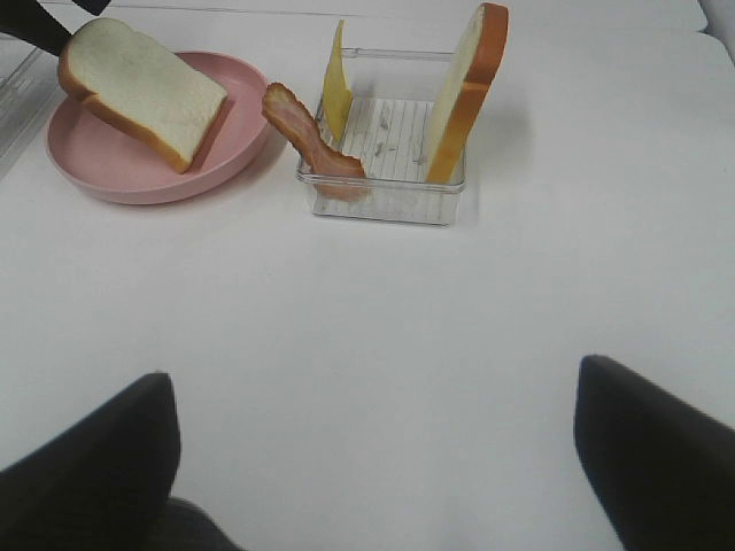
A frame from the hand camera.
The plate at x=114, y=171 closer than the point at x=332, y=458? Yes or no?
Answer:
No.
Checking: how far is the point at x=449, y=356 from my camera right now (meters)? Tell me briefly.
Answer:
The depth of the point at x=449, y=356 is 0.39 meters.
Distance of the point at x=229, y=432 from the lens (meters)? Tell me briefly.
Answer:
Relative to the camera, the point at x=229, y=432 sits at a depth of 0.36 meters.
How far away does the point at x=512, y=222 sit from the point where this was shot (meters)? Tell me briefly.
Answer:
The point at x=512, y=222 has a depth from the camera of 0.47 meters.
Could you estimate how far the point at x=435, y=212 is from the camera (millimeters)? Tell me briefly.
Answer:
The camera sees the point at x=435, y=212 at a depth of 460 millimeters.
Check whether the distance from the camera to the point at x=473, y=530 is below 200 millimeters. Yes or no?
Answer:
No.
